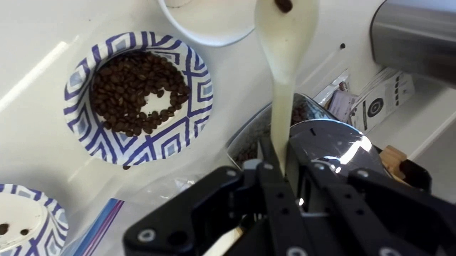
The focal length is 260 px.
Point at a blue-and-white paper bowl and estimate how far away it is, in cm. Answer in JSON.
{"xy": [124, 150], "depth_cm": 29.6}
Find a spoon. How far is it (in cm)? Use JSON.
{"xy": [285, 26], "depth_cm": 14.2}
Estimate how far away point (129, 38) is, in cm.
23.4
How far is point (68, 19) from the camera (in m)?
0.236
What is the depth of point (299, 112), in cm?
32.2
